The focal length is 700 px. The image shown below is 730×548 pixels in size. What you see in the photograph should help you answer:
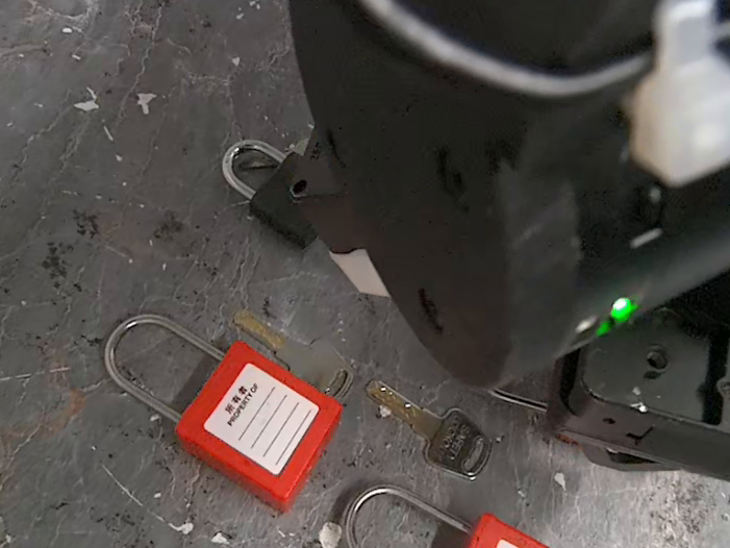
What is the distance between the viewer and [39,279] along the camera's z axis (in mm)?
278

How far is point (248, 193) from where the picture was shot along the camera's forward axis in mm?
299

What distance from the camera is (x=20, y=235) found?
286mm

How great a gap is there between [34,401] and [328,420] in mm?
108

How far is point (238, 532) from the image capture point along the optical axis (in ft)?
0.784

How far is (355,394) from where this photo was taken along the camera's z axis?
268mm

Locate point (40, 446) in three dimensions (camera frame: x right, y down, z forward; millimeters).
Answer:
(-115, 58, 246)

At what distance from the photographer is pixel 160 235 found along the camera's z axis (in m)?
0.293

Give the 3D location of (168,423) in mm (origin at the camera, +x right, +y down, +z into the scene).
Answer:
(-72, 52, 256)

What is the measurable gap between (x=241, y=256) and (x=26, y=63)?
0.133 metres

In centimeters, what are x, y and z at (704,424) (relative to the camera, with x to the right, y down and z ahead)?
(7.6, 3.2, 15.3)

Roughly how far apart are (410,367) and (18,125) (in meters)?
0.192

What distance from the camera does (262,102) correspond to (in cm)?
33.2

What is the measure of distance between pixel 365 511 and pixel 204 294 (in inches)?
4.02

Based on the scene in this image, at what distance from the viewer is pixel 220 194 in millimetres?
306

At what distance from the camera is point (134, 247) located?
28.9 cm
